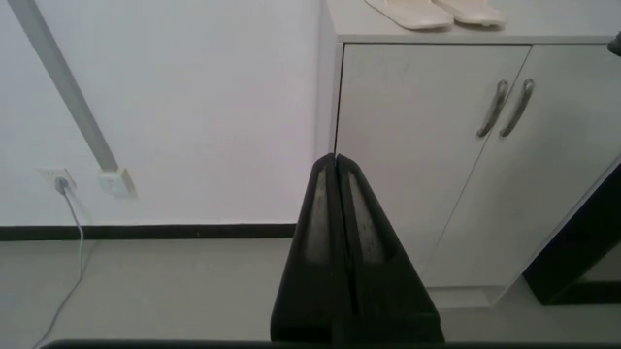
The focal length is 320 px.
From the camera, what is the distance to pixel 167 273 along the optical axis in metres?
0.806

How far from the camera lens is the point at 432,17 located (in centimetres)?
33.7

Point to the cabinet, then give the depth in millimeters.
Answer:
(417, 144), 436 millimeters

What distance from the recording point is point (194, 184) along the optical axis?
2.493 ft

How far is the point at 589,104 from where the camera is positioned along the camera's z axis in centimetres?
42.0

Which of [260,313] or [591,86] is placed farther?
[260,313]

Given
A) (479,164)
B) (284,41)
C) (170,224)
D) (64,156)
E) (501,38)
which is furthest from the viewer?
(170,224)

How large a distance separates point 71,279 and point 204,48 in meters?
0.674

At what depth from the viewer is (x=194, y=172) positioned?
73.6 cm

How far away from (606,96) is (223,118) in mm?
622

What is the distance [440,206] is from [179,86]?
1.712 feet

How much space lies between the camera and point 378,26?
1.152 feet

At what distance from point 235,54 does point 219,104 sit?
10.5 centimetres

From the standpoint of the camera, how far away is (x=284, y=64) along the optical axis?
0.588m

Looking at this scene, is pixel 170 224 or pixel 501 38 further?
pixel 170 224

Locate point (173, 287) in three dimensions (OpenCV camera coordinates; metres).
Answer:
(-0.339, 0.274, 0.784)

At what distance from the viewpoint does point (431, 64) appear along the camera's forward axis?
36.3 centimetres

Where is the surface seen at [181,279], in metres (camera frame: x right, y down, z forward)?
(-0.323, 0.258, 0.798)
